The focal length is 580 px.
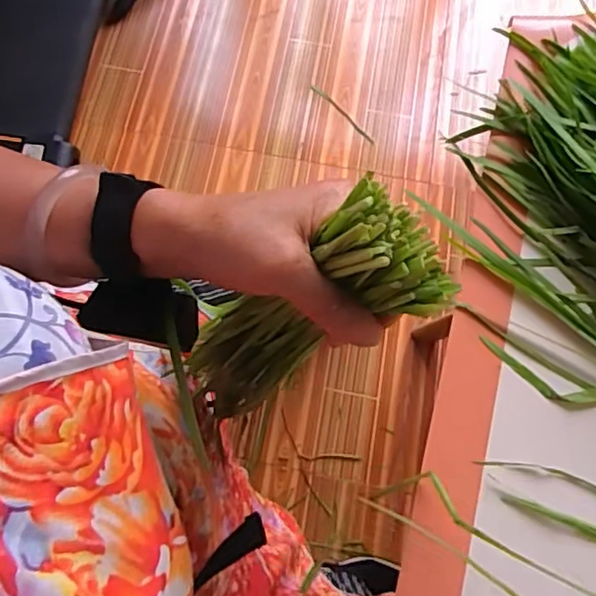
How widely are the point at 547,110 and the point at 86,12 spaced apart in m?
1.109

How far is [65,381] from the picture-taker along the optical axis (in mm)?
249

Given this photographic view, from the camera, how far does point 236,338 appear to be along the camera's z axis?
362 millimetres

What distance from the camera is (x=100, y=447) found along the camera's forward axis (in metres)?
0.257

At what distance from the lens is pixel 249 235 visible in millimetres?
272

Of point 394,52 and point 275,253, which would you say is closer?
point 275,253

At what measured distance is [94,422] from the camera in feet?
0.848

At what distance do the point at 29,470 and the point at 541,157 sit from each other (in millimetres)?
372

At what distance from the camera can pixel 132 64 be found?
1.221m

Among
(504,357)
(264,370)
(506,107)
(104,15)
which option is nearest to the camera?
(264,370)

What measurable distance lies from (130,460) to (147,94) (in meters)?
1.125

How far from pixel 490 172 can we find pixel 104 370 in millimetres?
300

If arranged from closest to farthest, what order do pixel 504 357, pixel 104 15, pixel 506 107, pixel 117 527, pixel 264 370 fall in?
pixel 117 527
pixel 264 370
pixel 504 357
pixel 506 107
pixel 104 15

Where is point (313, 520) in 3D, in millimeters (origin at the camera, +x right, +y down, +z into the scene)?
(22, 375, 1032)

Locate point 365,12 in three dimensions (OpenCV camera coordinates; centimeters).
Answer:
(15.3, -65.8, 130.7)

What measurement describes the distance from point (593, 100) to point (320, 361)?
74.6 cm

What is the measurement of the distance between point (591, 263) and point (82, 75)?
117.5cm

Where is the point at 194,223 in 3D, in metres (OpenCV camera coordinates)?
(-0.052, -0.038, 0.284)

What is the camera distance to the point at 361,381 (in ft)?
3.586

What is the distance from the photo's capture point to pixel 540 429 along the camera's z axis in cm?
37.4

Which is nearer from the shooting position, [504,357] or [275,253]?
[275,253]

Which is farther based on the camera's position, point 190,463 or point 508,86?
point 508,86

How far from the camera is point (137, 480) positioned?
26.8 centimetres
